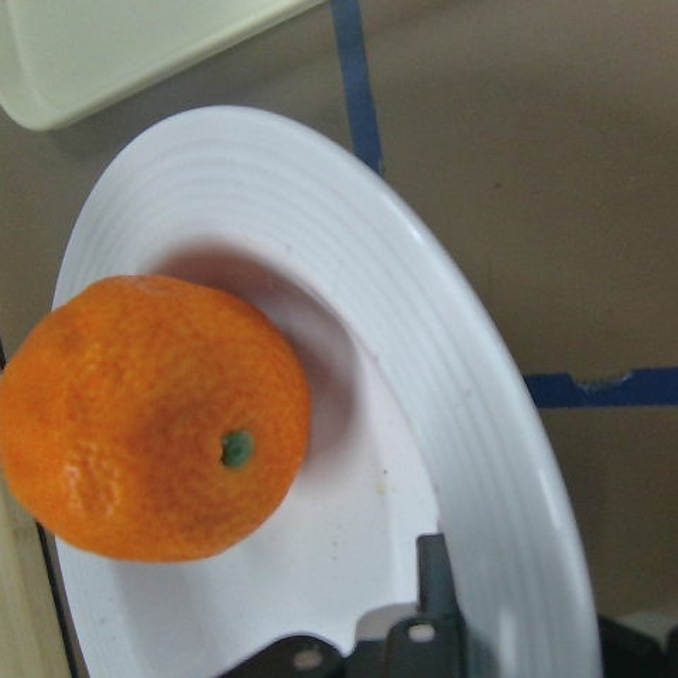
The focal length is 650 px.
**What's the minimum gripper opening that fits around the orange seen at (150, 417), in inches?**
2.8 inches

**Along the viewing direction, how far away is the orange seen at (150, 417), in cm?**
13.7 centimeters

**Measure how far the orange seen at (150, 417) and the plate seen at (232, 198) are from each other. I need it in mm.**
51 millimeters

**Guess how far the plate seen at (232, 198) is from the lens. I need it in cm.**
14.5 centimeters

